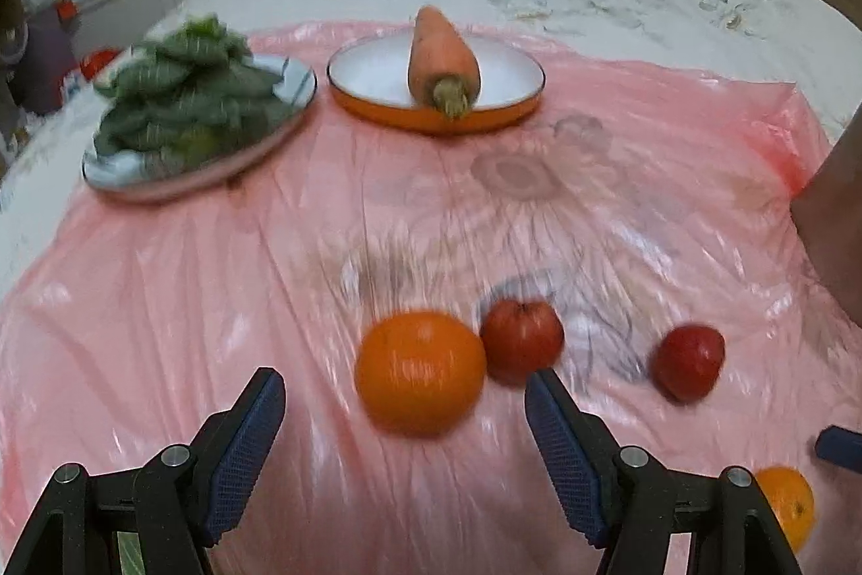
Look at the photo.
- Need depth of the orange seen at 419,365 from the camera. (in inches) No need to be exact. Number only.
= 5
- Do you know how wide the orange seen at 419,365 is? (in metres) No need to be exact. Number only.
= 0.04
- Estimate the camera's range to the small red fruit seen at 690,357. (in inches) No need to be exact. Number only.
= 5
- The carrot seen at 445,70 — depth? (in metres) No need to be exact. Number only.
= 0.23
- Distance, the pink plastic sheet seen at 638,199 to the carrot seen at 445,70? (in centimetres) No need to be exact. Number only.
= 14
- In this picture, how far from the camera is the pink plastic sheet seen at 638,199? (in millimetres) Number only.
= 205
